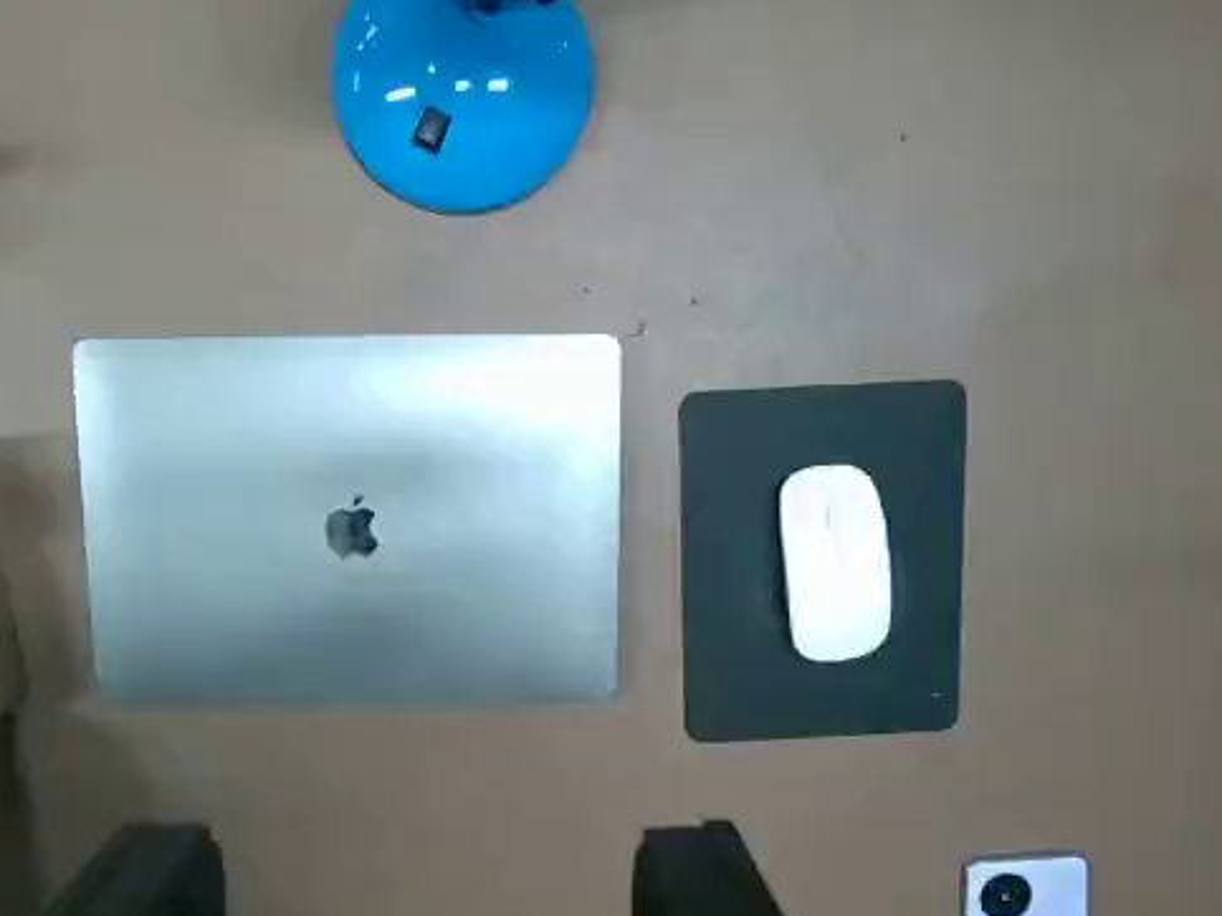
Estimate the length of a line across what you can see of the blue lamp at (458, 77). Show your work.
True span ≈ 14.0 cm
Edges: (347, 146), (575, 6)
Span in pixels = √((575 − 347)² + (146 − 6)²) = 268 px
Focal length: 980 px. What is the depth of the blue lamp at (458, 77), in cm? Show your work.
Distance = focal length × true span ÷ span in pixels = 980 × 14.0 ÷ 268 = 51.2 cm
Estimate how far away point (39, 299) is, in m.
0.543
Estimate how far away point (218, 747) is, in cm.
58.4
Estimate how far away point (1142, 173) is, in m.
0.531
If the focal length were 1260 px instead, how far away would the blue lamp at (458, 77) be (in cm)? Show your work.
Distance = focal length × true span ÷ span in pixels = 1260 × 14.0 ÷ 268 = 65.8 cm
